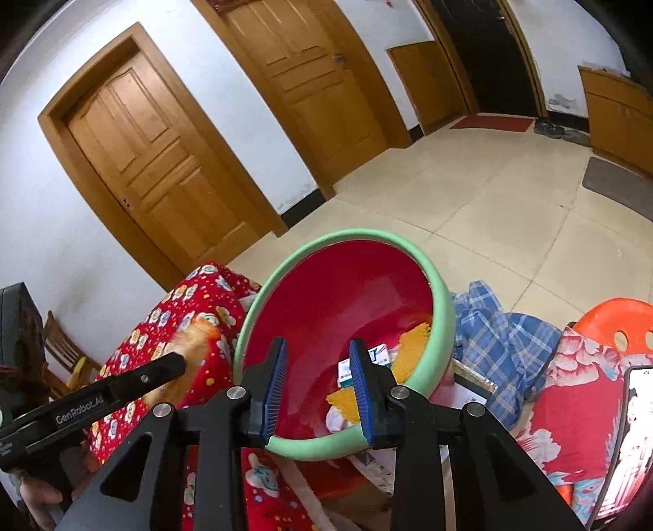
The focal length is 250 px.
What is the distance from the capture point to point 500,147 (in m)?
1.222

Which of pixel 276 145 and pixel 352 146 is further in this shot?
pixel 352 146

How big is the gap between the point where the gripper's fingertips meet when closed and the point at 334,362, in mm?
304

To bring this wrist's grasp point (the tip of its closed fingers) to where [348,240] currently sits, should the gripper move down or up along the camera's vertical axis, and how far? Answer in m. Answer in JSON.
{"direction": "up", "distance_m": 0.083}

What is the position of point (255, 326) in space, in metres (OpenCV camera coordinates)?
(-0.084, 0.059, 0.314)

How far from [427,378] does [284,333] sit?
23.2cm

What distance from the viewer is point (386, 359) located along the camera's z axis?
0.378 meters

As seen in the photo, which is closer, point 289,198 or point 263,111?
point 263,111

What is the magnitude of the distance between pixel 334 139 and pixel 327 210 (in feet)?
2.160

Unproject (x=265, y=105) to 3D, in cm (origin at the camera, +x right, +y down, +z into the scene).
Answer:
(-36.1, -112.3, 132.5)

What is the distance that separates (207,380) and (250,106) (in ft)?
5.407

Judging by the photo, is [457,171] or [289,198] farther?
[289,198]

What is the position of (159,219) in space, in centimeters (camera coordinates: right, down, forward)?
(-119.6, -44.6, 155.7)

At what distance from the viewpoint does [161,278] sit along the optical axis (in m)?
1.559

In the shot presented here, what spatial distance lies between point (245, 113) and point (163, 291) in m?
1.336

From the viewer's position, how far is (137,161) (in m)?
1.298

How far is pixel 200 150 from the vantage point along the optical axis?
1.463m

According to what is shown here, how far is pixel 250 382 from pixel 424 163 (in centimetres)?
184.4

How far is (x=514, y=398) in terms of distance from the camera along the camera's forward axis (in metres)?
0.391

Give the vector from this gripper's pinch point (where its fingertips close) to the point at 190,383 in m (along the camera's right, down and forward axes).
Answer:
(-0.102, 0.044, 0.036)

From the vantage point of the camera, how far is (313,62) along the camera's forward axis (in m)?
1.435

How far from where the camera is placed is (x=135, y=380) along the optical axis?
0.117m

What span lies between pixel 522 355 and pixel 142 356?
33.59 inches

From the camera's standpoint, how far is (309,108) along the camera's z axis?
161.7cm

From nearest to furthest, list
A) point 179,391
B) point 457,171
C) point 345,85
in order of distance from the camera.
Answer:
point 179,391
point 457,171
point 345,85

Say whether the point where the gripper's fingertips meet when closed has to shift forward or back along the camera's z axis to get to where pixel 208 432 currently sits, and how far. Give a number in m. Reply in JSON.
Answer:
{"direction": "back", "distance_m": 0.072}

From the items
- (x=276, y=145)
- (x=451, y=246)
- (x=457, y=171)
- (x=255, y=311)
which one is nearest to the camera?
(x=255, y=311)
